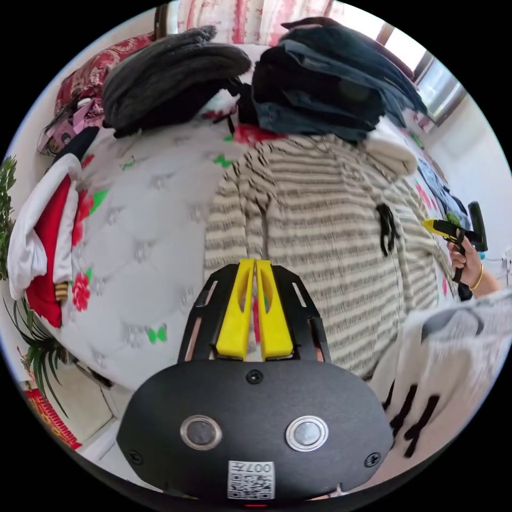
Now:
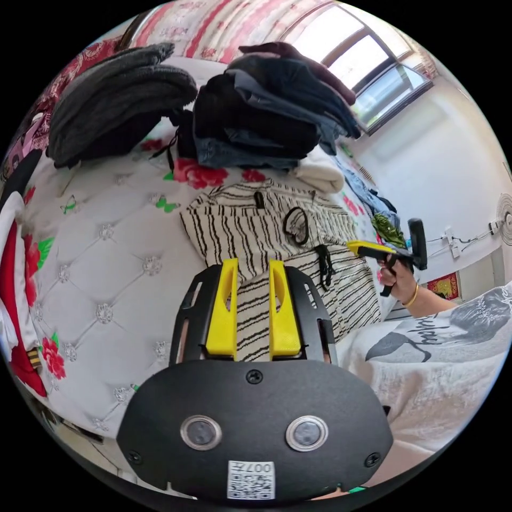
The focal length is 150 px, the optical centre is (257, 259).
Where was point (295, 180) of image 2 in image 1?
[363, 154]
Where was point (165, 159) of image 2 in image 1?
[226, 125]
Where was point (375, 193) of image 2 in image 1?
[448, 191]
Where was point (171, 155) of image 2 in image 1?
[232, 122]
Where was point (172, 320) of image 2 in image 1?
[208, 269]
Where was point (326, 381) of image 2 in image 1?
on the gripper
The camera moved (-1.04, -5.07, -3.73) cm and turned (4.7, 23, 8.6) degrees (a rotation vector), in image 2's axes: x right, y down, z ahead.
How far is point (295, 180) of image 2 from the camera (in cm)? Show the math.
In image 1: (363, 154)
Lens distortion: too large to triangulate
Estimated depth ≈ 52.5 cm
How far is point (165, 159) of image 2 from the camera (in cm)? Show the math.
In image 1: (226, 125)
Lens distortion: too large to triangulate
Estimated depth ≈ 30.8 cm
